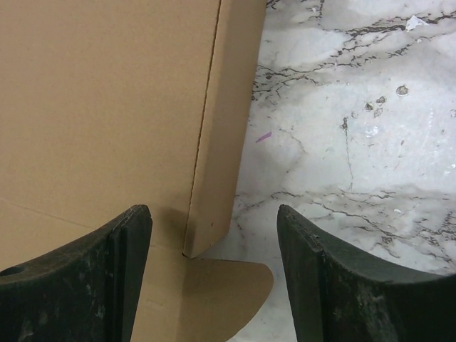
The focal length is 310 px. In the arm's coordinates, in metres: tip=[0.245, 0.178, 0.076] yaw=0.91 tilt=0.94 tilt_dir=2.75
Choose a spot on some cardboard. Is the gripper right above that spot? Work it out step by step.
Cardboard: pixel (86, 94)
Where the gripper would land: (248, 202)
Gap right in the picture ≈ -0.075 m
Gap up in the picture ≈ 0.065 m
Picture right, in the arm's axes = (cos(yaw), sin(yaw)) = (cos(0.91), sin(0.91)) = (0.614, 0.790)
Picture up, in the arm's axes = (-sin(yaw), cos(yaw)) = (-0.790, 0.614)
Move = gap right × picture right + gap up × picture up = -0.075 × (0.614, 0.790) + 0.065 × (-0.790, 0.614) = (-0.097, -0.019) m
New position = tip + move = (0.245, 0.178) + (-0.097, -0.019) = (0.148, 0.159) m
Length of the move = √((-0.097)² + (-0.019)²) = 0.099 m
Lined up (within 0.02 m)? 0.099 ≥ 0.02, so no
